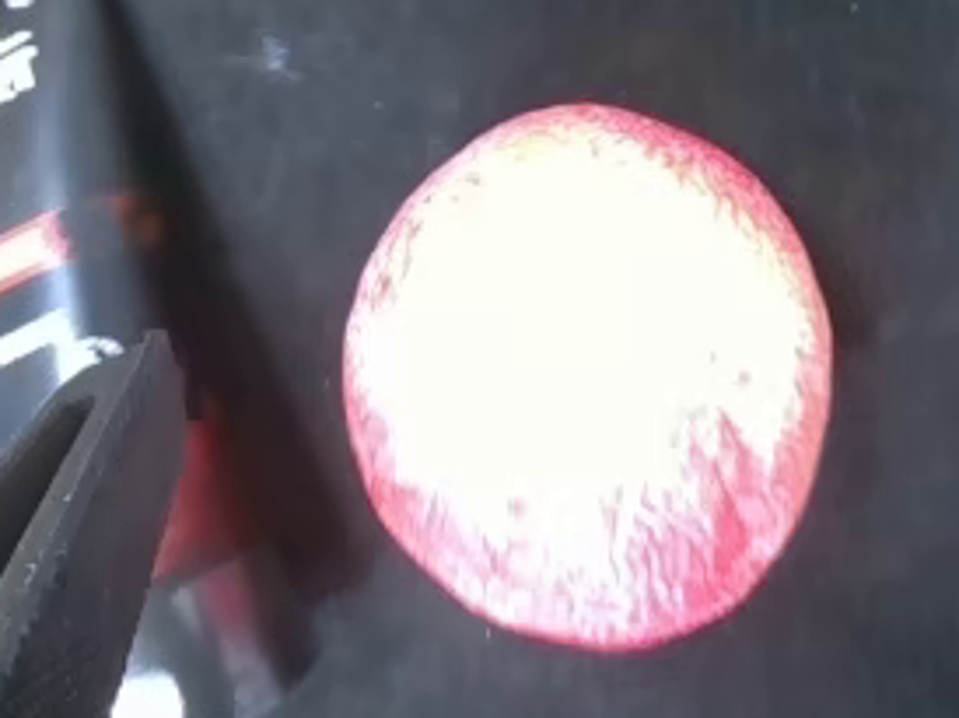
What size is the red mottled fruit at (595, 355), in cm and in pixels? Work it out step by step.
True size ~ 6.6 cm
Edge pixels: (505, 626), (671, 127)
Apparent size = sqrt((671 - 505)**2 + (626 - 127)**2) = 526 px
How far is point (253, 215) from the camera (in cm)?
18.8
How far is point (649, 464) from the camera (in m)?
0.131
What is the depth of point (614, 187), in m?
0.134
